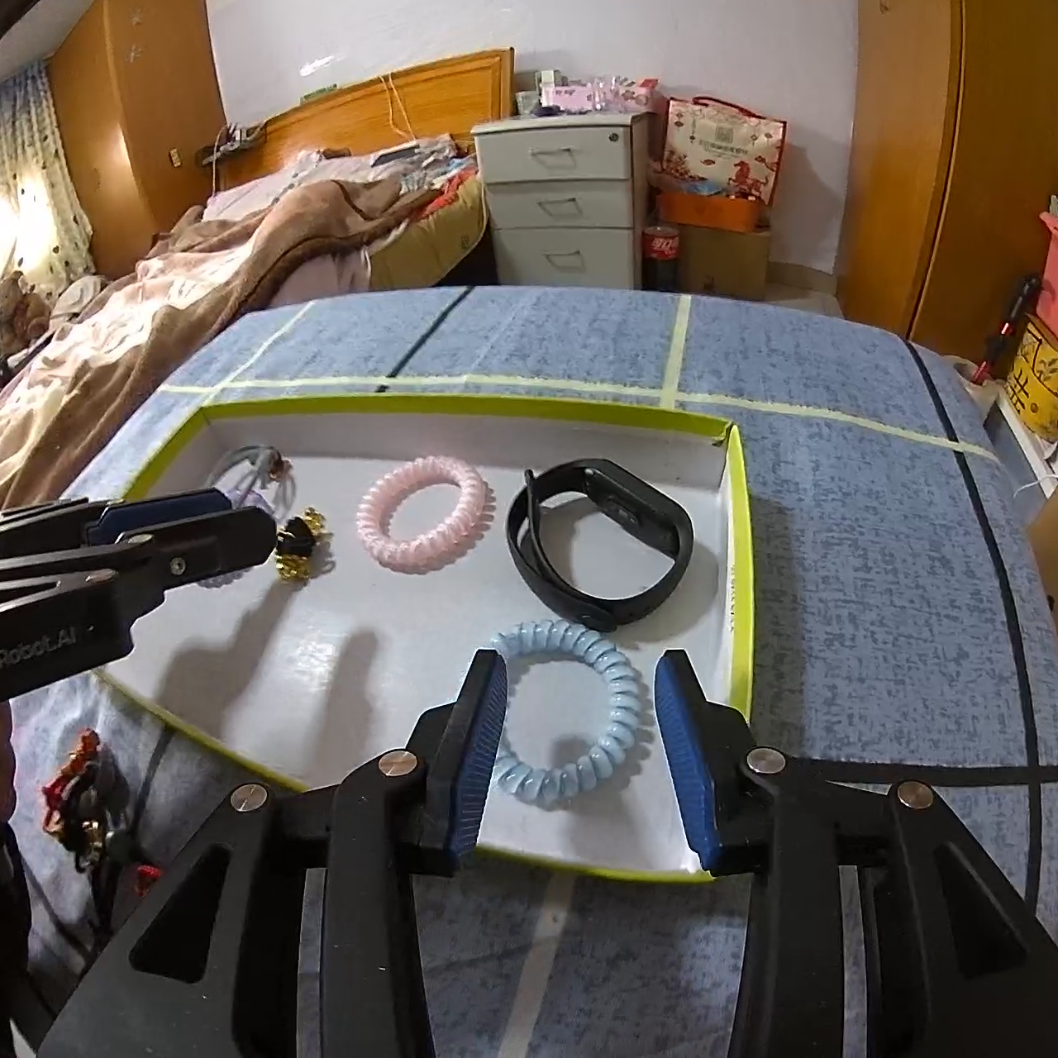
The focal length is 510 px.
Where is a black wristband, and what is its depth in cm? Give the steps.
Pixel: (623, 496)
Endpoints: (517, 494), (671, 592)
Size in the image = sqrt((671 - 517)**2 + (592 - 494)**2) = 183 px
Actual size ~ 6.2 cm
Distance from the camera = focal length * actual size / size in the image = 510 * 6.2 / 183 = 17.3 cm
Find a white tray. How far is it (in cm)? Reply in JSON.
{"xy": [316, 679], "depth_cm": 15.1}
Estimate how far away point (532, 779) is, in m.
0.13
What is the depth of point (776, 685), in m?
0.14
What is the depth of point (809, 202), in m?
1.23
